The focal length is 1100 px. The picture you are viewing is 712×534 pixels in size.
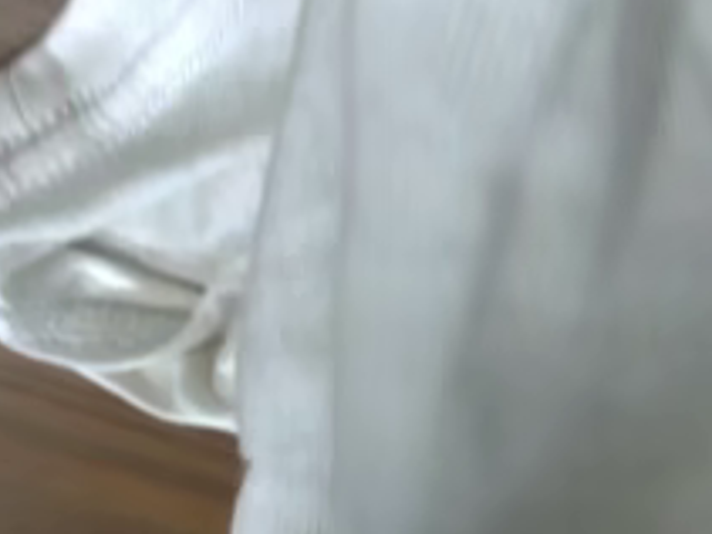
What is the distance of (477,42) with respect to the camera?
13.0cm

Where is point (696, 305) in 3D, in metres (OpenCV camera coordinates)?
(0.047, 0.005, 0.148)

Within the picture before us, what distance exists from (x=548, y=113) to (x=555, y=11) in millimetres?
12

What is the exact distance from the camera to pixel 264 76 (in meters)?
0.155

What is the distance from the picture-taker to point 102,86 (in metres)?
0.161

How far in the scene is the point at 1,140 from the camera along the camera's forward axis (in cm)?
17.1

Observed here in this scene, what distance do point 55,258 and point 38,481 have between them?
125 mm

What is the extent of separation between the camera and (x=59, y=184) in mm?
168

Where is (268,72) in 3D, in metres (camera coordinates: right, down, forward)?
(-0.012, -0.027, 0.154)

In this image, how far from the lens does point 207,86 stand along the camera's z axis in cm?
15.6

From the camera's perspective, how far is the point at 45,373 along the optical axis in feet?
0.796

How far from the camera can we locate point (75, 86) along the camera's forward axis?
163 mm

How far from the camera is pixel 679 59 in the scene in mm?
134

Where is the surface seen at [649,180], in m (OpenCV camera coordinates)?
(0.038, -0.011, 0.140)
